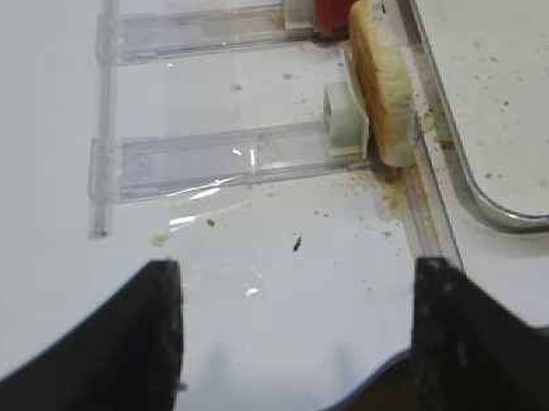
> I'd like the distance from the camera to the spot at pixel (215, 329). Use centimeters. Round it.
approx. 31 cm
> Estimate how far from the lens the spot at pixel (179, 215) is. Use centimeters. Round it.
approx. 34 cm
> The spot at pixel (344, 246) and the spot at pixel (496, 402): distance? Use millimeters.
approx. 250 mm
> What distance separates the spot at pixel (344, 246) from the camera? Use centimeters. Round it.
approx. 33 cm
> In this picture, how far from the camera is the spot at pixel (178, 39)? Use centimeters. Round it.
approx. 41 cm
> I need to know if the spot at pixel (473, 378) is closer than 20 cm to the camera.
yes
